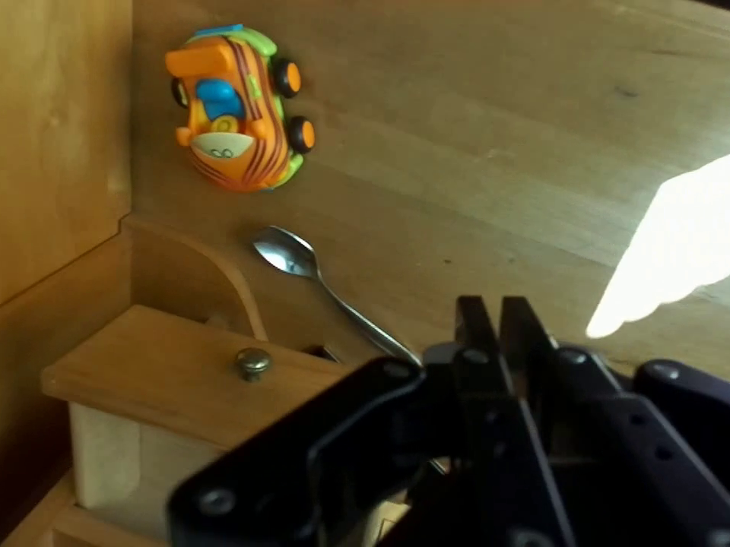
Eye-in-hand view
the spoon seen at 334,292–the spot at pixel 315,143 distance: 138 millimetres.
d(the spot at pixel 37,472, the toy car seen at 239,114): 365 millimetres.
the toy car seen at 239,114 camera range: 411 millimetres.
farthest of the spoon seen at 334,292 and the spot at pixel 726,404: The spoon seen at 334,292.
